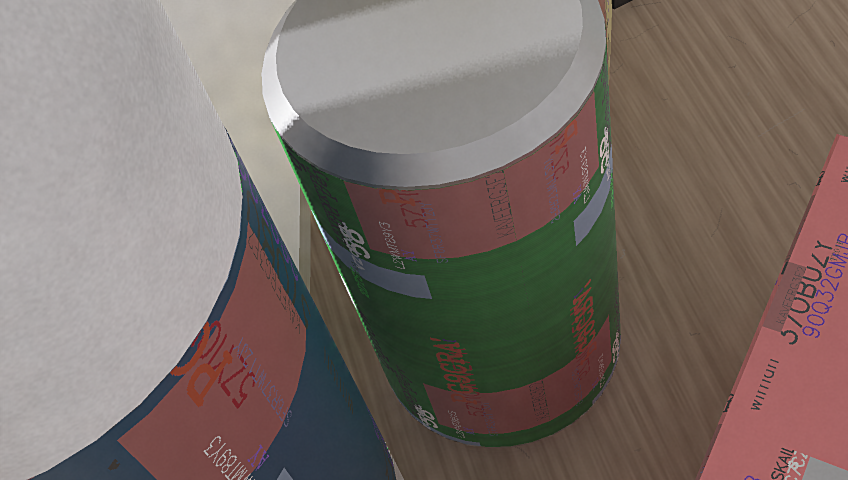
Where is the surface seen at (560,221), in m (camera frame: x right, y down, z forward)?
(0.026, -0.004, 0.204)

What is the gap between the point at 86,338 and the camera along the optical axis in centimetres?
11.7

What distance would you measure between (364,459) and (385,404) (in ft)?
0.29

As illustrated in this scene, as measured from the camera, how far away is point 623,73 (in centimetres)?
34.4

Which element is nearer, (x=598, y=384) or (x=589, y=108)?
(x=589, y=108)

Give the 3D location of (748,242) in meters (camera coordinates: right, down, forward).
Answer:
(0.092, 0.001, 0.301)

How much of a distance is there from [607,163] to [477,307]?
39 mm

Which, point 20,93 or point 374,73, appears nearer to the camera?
point 20,93

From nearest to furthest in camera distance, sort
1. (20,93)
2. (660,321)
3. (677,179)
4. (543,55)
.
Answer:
1. (20,93)
2. (543,55)
3. (660,321)
4. (677,179)

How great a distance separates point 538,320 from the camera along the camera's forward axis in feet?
0.74

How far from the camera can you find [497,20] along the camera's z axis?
196mm

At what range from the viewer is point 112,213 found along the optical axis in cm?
11.3

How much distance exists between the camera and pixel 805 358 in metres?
0.20

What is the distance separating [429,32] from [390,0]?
13 millimetres

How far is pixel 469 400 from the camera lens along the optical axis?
252 mm

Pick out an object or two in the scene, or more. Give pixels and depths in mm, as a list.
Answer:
- can (462, 198): 186 mm

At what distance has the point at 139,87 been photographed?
11.5 cm

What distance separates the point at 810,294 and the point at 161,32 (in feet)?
0.45
